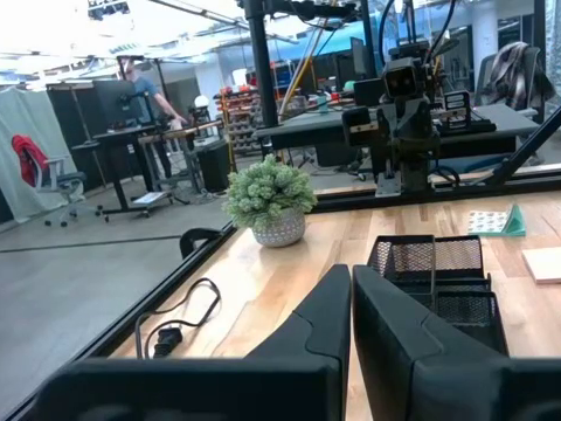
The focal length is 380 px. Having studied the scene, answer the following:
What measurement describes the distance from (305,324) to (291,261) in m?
0.55

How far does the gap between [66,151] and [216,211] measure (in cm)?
204.2

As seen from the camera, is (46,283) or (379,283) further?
(46,283)

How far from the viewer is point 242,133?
4.64m

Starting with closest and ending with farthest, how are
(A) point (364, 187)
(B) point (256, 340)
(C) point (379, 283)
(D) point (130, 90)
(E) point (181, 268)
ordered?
(C) point (379, 283) < (B) point (256, 340) < (E) point (181, 268) < (A) point (364, 187) < (D) point (130, 90)

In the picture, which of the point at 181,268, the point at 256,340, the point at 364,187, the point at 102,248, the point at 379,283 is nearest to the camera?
the point at 379,283

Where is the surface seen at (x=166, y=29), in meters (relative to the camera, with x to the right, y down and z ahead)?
(-1.424, -2.279, 4.920)

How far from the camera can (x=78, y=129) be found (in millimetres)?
4512

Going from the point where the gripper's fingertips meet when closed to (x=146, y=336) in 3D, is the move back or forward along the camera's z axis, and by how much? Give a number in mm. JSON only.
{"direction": "forward", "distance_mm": 379}

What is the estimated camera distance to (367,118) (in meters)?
0.59

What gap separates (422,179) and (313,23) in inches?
31.94

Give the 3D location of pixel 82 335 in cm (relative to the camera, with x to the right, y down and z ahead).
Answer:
(-102.7, 65.0, 205.6)

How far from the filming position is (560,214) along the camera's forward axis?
561 mm

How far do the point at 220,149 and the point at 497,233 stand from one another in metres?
3.94

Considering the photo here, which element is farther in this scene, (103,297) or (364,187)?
(103,297)

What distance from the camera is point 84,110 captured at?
455.5cm

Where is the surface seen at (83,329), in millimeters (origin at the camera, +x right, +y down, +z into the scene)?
(-1046, 635, 2107)

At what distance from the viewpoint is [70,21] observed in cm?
477.2

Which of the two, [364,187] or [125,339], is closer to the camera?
[125,339]

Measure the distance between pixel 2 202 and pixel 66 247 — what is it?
3.548 ft

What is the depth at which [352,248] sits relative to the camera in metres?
0.61

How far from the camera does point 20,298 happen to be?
2689mm

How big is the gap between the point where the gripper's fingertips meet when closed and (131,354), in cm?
42.4

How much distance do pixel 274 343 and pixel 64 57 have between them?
5.77 m

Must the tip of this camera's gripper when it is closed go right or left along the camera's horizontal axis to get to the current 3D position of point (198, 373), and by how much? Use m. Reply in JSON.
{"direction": "left", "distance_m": 0.028}

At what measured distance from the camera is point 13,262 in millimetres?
3488

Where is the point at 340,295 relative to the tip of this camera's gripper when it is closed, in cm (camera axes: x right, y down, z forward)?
(-0.7, -0.2, -2.6)
